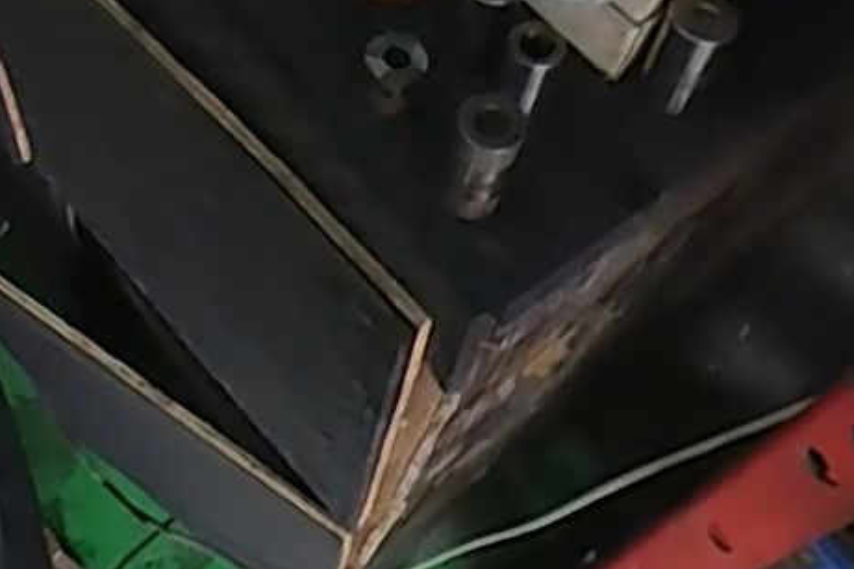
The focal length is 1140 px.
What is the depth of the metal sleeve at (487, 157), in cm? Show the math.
Opposite edges: (494, 94), (480, 219)
Actual size ~ 5.1 cm
Size in pixels = sqrt((494 - 480)**2 + (219 - 94)**2) = 126 px
Distance = focal length * actual size / size in pixels = 1140 * 5.1 / 126 = 46.1 cm
